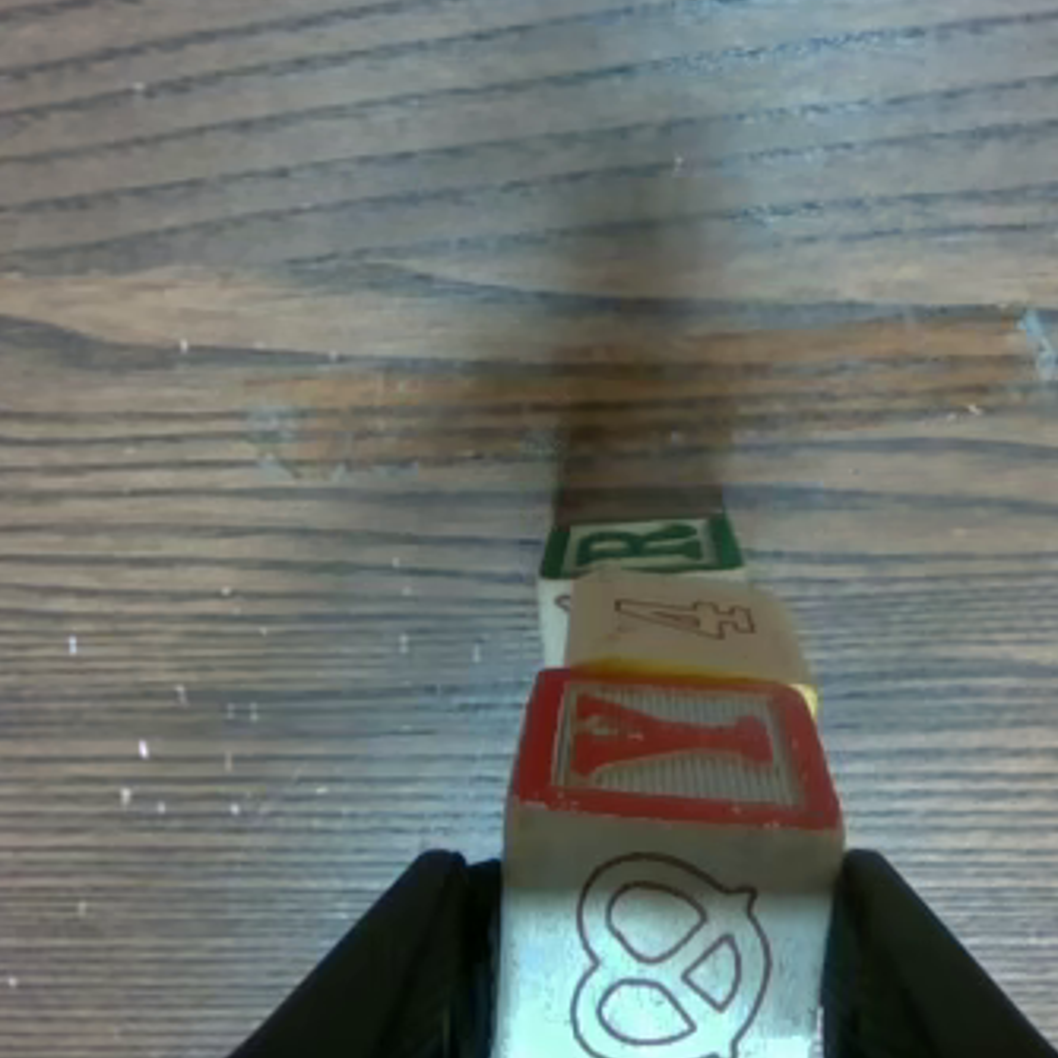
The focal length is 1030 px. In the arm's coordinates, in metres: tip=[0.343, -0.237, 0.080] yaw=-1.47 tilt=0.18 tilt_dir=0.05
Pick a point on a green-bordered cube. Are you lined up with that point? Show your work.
Green-bordered cube: at (688, 546)
Spot straight below the gripper: (616, 912)
Error right in the image ≈ 0.012 m
Error up in the image ≈ 0.015 m
Image right, in the arm's axes = (cos(yaw), sin(yaw)) = (cos(-1.47), sin(-1.47)) = (0.101, -0.995)
Image up, in the arm's axes = (-sin(yaw), cos(yaw)) = (0.995, 0.101)
Move = error right × image right + error up × image up = 0.012 × (0.101, -0.995) + 0.015 × (0.995, 0.101) = (0.016, -0.010) m
New position = tip + move = (0.343, -0.237) + (0.016, -0.010) = (0.359, -0.247) m
Length of the move = √(0.016² + (-0.010)²) = 0.019 m
Lined up (within 0.02 m)? 0.019 < 0.02, so yes
